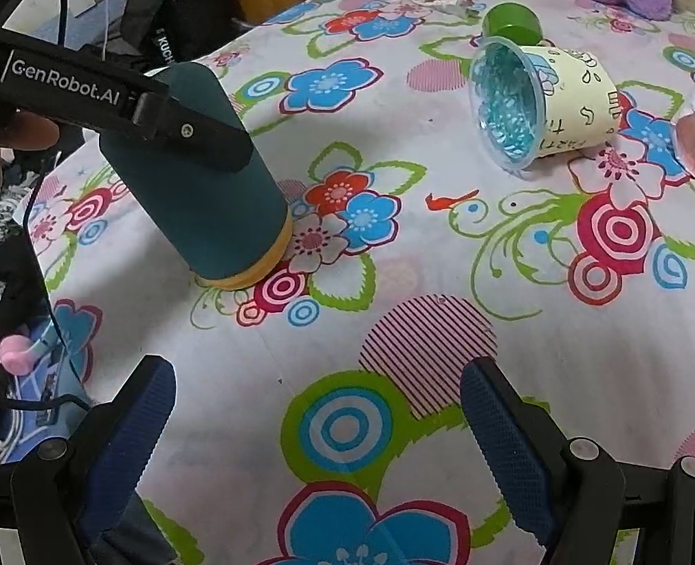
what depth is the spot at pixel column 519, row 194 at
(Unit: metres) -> 0.219 metres
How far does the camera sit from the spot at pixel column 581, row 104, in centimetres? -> 18.4 centimetres
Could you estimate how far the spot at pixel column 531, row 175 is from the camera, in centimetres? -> 22.5 centimetres
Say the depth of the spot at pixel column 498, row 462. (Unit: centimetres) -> 9.1 centimetres
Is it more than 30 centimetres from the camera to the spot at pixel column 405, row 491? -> no
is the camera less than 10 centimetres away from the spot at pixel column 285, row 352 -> no
